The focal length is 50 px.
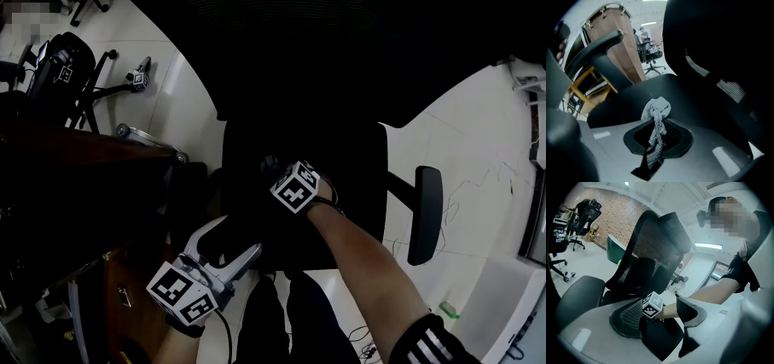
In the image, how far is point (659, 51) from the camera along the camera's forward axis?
77.5cm

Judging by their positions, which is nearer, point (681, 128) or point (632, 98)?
point (681, 128)

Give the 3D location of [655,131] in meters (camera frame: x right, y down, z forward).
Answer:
(-0.009, 0.081, 0.092)

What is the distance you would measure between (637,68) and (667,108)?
1.550 ft

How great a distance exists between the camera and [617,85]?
172mm

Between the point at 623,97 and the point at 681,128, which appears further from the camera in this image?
the point at 623,97

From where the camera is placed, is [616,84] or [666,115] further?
[616,84]

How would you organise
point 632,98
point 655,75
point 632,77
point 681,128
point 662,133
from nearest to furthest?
point 681,128
point 662,133
point 632,98
point 632,77
point 655,75

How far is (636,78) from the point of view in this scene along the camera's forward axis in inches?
19.15

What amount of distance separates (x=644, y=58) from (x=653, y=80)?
81.7cm

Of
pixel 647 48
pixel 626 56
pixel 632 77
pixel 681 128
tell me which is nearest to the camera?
pixel 681 128

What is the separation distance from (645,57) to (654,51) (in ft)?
0.60

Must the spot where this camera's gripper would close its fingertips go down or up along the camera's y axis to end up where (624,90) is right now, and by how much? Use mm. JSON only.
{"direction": "up", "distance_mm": 54}

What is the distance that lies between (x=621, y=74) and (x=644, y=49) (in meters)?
0.78

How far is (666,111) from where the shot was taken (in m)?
0.11

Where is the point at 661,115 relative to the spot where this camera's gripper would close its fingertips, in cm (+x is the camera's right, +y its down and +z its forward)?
(0.9, -0.2, -0.2)

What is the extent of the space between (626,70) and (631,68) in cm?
5.6

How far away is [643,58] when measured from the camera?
30.71 inches

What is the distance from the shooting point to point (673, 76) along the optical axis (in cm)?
19.2

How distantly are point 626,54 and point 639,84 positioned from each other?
33.8 cm

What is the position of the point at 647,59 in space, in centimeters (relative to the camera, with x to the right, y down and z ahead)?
(-20.8, -52.9, 83.2)

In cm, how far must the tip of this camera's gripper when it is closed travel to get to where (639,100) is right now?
6.7

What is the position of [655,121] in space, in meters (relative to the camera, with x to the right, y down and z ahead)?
(-0.009, 0.059, 0.096)

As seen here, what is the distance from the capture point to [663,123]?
10.0cm

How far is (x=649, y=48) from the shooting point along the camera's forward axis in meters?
0.75

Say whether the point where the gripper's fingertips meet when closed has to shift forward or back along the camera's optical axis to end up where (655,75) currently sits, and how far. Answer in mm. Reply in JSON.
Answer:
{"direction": "forward", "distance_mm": 1021}

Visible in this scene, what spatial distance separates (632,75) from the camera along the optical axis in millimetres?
458
